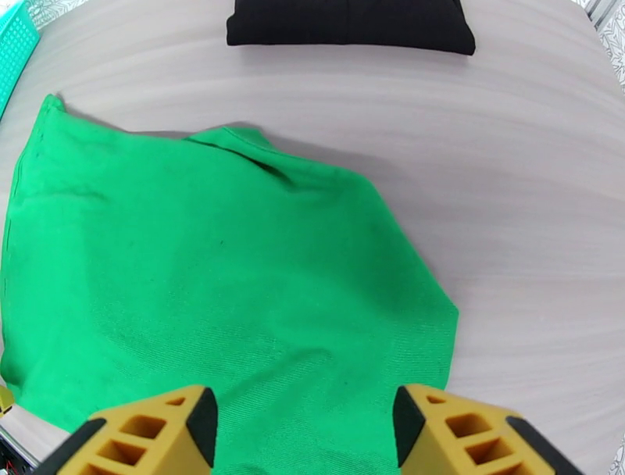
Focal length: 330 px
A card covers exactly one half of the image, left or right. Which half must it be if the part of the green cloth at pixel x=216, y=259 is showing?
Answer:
right
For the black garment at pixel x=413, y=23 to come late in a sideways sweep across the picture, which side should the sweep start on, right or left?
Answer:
left
